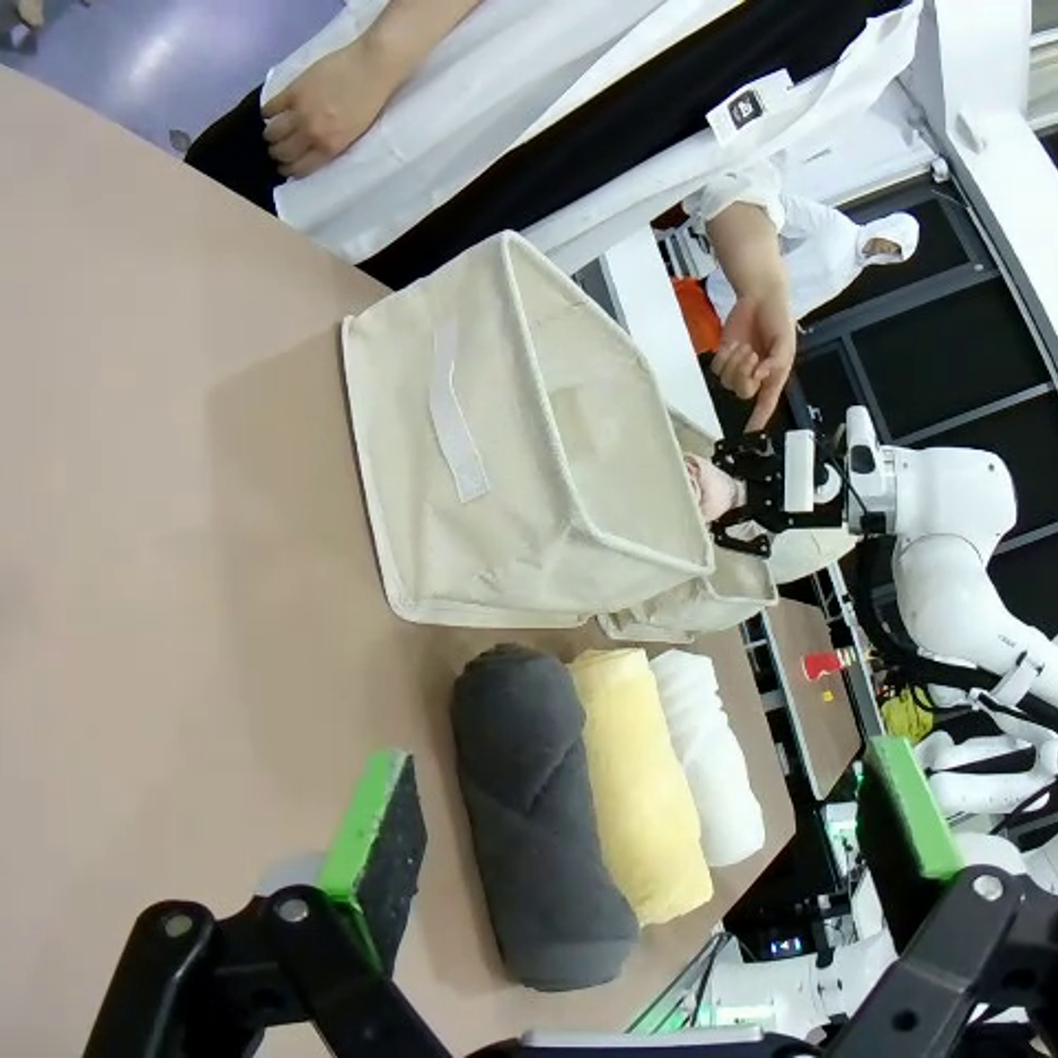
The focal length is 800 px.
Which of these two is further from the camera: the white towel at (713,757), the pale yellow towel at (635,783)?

the white towel

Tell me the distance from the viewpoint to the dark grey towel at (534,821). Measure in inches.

16.9 in

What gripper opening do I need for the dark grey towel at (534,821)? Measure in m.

0.075 m

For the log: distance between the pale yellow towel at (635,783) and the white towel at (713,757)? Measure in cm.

17.4 cm

